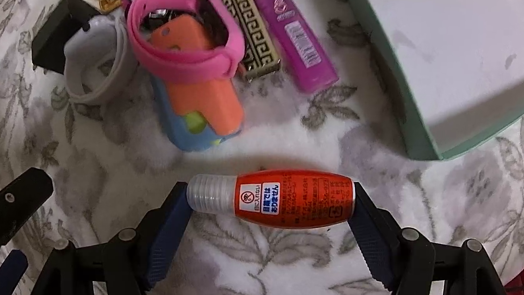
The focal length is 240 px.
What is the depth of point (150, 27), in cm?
13.0
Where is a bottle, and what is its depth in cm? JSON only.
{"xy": [285, 199], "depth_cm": 9.7}
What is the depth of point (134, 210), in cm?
12.6
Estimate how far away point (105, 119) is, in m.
0.134
